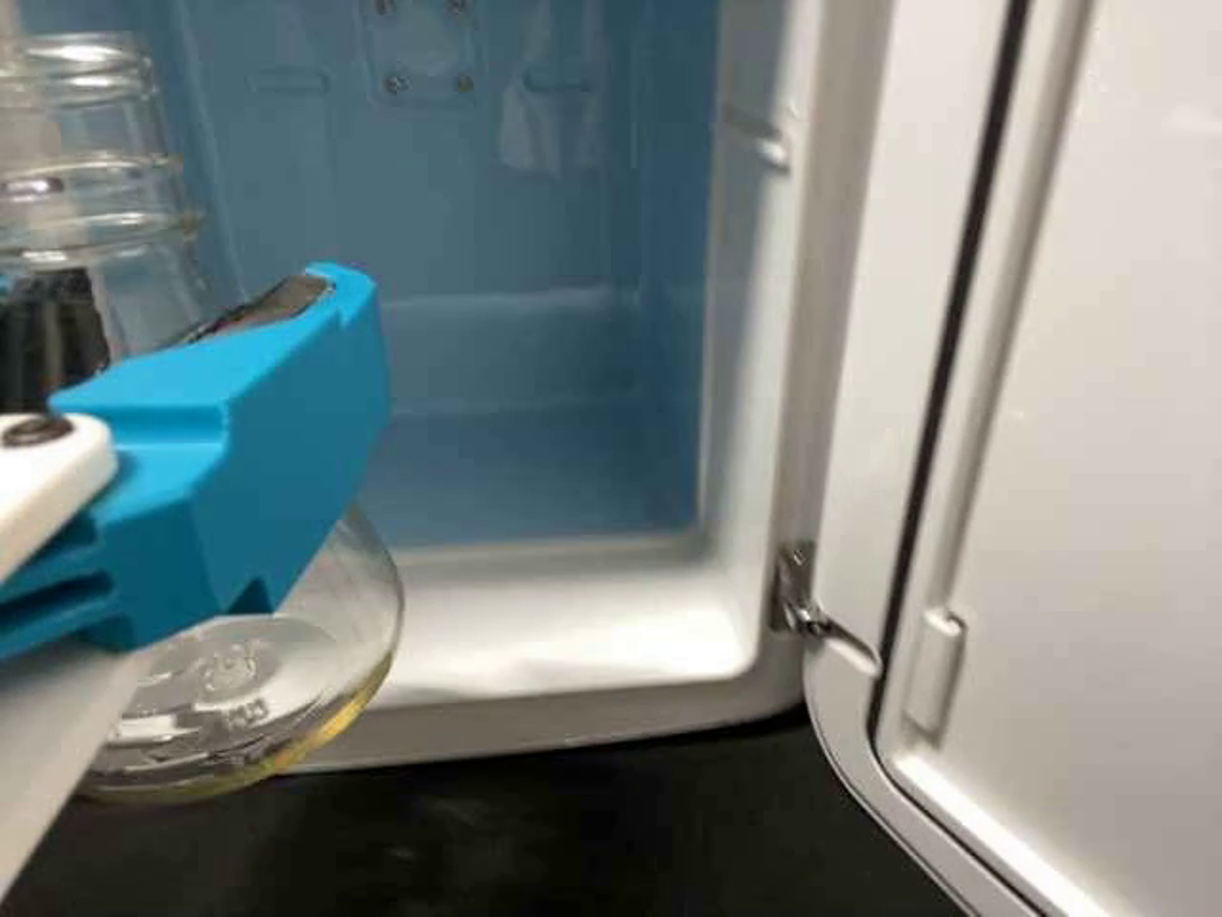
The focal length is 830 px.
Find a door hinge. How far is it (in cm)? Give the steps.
Position in the image: (795, 610)
Edge pixels: (802, 539), (802, 635)
Apparent size = 635 - 539 = 96 px
Actual size: about 2.9 cm
Distance = focal length * actual size / apparent size = 830 * 2.9 / 96 = 25.1 cm
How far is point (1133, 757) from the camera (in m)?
0.178
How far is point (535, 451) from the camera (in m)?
0.400
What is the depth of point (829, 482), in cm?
23.1
